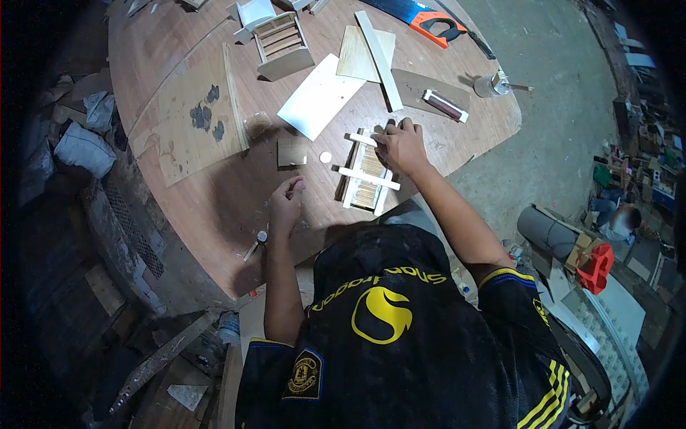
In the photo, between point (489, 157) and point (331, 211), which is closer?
point (331, 211)

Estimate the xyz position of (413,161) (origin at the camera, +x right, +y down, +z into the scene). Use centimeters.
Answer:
(11.5, -12.0, 41.4)

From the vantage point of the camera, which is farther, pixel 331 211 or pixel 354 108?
pixel 331 211

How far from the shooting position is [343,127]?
523 millimetres

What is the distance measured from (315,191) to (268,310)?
0.33 metres

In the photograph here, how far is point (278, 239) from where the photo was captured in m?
0.42

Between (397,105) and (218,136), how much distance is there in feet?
1.61

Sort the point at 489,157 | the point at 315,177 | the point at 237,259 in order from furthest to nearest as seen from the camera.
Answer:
the point at 489,157
the point at 237,259
the point at 315,177

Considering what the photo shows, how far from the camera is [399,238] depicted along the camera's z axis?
1.613 feet

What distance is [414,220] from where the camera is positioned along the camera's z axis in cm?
64.5

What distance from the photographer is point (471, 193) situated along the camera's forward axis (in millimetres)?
1401

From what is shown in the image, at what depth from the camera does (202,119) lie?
475 millimetres

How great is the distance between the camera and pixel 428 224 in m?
0.64

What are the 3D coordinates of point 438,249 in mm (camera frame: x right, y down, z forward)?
(223, 74, 554)

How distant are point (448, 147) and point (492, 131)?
0.17 m

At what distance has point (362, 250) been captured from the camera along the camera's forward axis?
445 millimetres

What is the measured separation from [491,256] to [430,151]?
13.67 inches

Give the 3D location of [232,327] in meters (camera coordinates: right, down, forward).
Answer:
(-1.027, 0.883, 1.483)

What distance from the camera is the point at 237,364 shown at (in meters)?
1.63

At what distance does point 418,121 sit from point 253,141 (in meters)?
0.44

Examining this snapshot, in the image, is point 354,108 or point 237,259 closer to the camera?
point 354,108

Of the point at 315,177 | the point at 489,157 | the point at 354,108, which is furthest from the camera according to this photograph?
the point at 489,157

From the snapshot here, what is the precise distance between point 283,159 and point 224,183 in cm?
20.3
